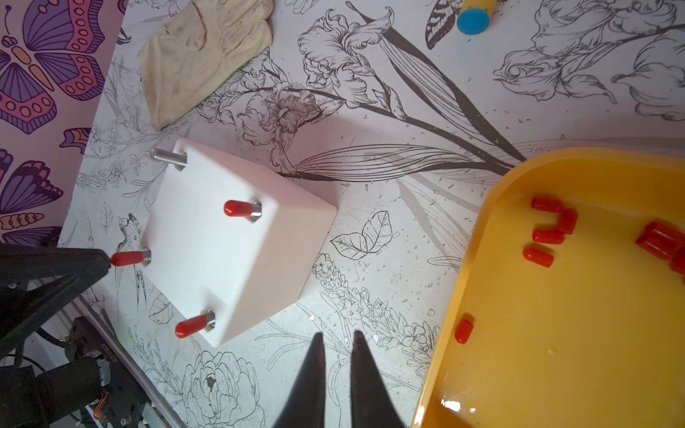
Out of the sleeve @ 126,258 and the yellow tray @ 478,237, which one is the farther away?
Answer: sleeve
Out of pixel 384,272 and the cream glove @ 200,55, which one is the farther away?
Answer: cream glove @ 200,55
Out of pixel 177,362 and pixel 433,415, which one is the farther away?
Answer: pixel 177,362
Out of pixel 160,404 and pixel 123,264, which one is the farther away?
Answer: pixel 160,404
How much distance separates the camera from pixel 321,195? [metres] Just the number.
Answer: 0.262
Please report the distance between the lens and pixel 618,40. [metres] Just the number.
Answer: 0.180
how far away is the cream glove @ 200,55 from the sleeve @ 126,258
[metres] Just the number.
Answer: 0.280
